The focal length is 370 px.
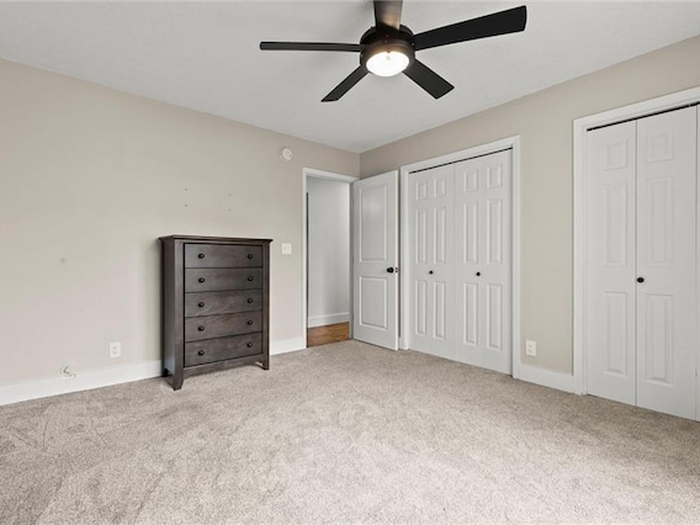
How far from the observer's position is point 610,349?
2.72 m

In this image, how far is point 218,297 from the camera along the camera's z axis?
310 cm

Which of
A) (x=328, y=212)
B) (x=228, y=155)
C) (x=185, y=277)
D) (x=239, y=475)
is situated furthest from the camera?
(x=328, y=212)

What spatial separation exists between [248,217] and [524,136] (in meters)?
2.65

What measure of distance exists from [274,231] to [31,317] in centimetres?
213

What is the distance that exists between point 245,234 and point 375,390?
2.01 metres

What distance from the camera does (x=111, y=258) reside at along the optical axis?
2941 mm

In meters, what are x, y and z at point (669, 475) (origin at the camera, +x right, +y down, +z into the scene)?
(1.46, 0.97, 1.74)

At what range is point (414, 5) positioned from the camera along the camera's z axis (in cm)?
202

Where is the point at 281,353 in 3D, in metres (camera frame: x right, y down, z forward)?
(-0.73, 0.97, 3.97)

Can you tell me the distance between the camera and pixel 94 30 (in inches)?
87.2

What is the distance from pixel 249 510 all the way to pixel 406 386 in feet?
5.61

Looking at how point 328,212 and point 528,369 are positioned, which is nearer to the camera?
point 528,369

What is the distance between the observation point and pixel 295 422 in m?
2.27

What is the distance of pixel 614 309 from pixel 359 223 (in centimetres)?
277

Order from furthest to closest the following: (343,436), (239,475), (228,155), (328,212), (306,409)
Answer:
(328,212), (228,155), (306,409), (343,436), (239,475)

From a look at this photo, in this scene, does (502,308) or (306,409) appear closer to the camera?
(306,409)

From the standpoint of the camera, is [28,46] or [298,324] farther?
[298,324]

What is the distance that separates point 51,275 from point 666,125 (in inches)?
171

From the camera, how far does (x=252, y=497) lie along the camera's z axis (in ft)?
5.05

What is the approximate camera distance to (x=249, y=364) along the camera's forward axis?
348cm

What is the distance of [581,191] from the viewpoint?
2.83m

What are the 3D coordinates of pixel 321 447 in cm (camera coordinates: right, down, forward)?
(-15, 97, 195)
